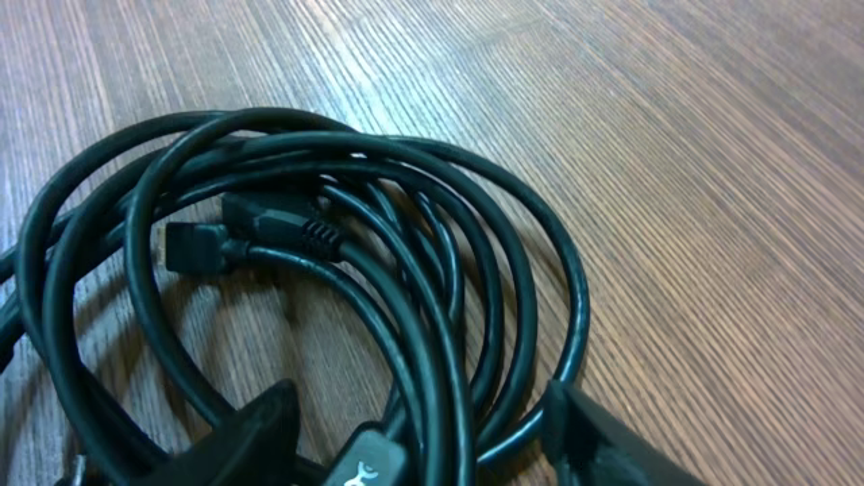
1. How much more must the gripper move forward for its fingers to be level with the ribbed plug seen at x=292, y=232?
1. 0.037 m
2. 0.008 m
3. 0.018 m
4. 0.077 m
1
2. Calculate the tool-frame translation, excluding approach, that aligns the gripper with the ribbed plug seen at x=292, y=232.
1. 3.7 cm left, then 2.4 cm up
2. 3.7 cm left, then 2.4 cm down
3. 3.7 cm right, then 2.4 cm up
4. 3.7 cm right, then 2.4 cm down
1
